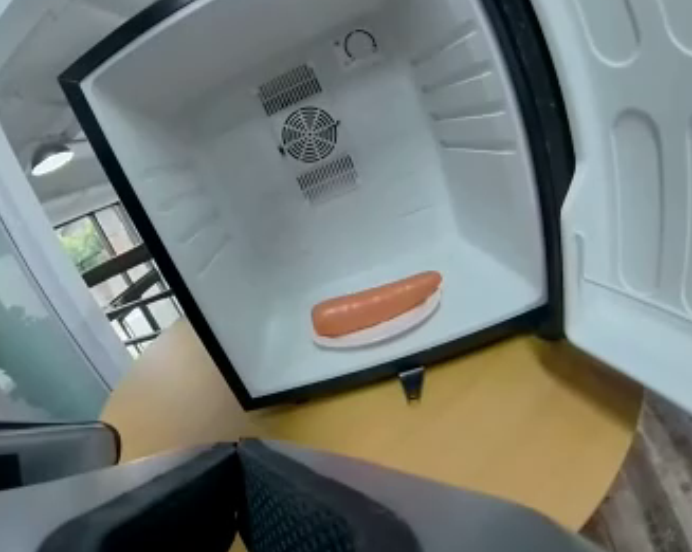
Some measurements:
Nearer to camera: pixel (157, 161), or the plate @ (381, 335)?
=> pixel (157, 161)
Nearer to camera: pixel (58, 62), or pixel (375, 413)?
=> pixel (375, 413)
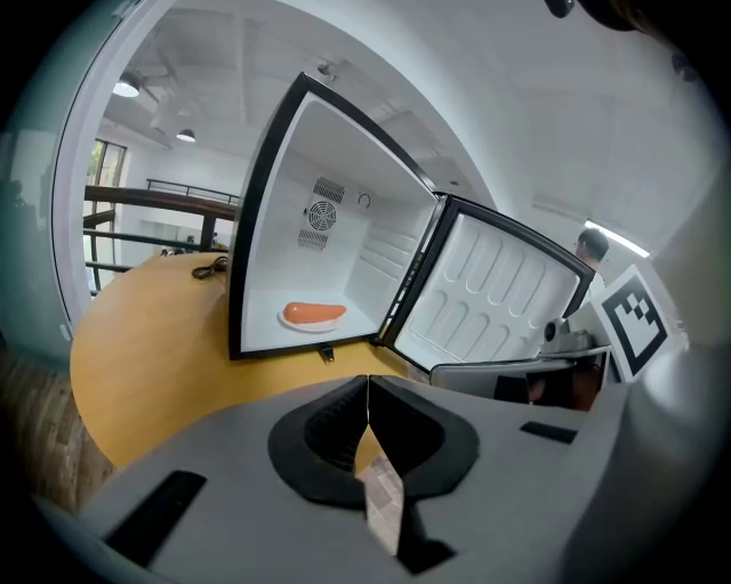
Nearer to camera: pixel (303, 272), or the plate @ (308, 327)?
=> plate @ (308, 327)
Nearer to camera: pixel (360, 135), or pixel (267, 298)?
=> pixel (360, 135)
